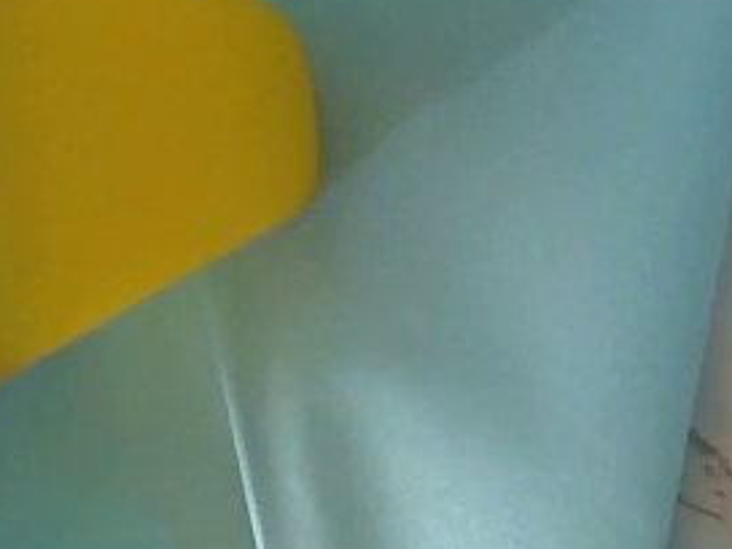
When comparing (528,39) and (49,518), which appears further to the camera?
(49,518)

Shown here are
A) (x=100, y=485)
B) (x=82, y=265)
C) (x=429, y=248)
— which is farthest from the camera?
(x=100, y=485)

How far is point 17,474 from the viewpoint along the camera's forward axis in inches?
4.59

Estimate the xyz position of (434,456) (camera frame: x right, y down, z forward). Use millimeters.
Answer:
(6, 15, 87)

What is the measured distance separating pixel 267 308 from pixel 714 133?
41 mm

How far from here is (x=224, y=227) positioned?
77mm

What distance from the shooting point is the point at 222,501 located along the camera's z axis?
0.100 meters

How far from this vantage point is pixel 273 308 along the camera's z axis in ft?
0.312

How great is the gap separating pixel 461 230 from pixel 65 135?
0.033 m

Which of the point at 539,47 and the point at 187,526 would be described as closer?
the point at 539,47

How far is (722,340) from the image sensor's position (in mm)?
75

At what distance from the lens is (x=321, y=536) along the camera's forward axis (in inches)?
3.66

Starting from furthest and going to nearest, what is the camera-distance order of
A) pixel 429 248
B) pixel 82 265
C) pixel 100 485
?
pixel 100 485 > pixel 429 248 > pixel 82 265

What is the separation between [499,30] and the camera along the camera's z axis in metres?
0.083

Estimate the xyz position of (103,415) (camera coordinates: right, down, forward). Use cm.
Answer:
(-2.7, 1.5, 10.9)

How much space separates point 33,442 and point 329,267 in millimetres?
45

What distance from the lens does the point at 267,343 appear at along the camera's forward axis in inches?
3.77

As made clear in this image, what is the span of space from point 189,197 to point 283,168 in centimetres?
1.2

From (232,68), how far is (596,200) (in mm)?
28

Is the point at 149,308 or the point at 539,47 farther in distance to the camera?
the point at 149,308

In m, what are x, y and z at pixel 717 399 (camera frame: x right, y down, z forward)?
(0.025, 0.009, 0.075)

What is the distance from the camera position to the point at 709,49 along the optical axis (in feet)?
0.245
